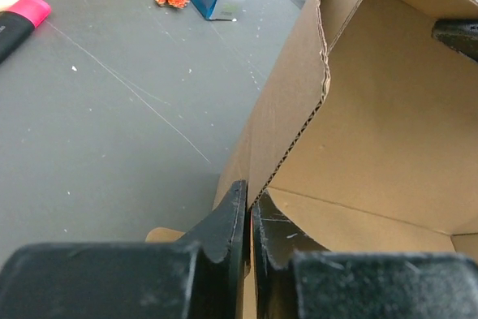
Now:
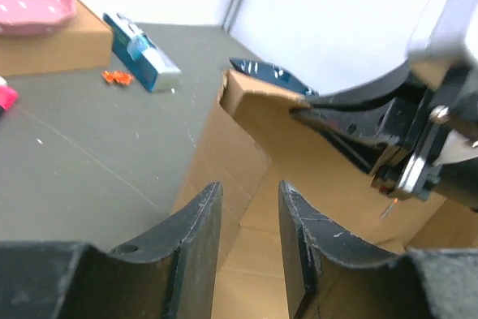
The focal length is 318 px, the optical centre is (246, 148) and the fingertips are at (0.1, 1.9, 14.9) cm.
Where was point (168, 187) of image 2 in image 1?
[224, 138]
